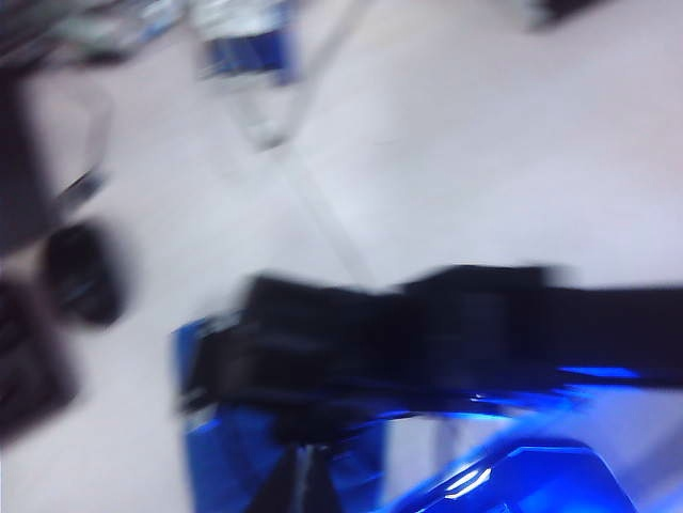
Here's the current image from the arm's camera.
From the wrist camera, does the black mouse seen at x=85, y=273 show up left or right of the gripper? Left.
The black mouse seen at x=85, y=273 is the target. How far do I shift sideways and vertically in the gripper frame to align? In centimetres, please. Left 23.1 cm, down 14.4 cm.
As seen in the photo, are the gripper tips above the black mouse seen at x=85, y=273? No.
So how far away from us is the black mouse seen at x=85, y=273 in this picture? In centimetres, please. ~43.7 cm.
